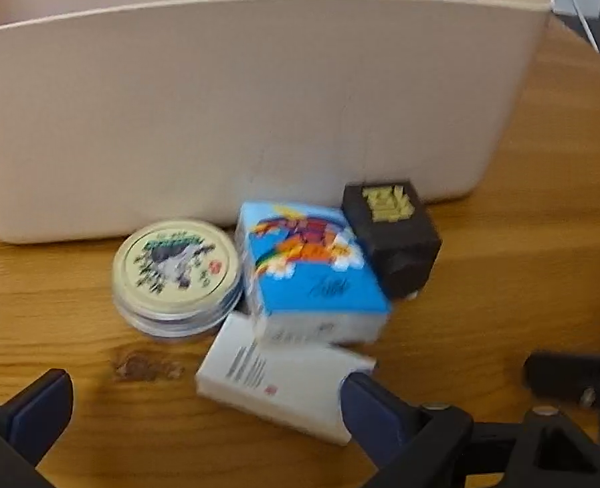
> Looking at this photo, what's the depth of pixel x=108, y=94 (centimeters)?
15.6 centimeters.
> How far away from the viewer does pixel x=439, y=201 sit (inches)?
10.4 inches.
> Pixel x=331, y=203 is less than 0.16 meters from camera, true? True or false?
False.
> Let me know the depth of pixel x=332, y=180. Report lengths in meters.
0.217 meters.
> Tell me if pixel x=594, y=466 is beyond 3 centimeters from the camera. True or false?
True.
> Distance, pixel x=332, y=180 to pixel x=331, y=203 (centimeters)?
1.5 centimeters.
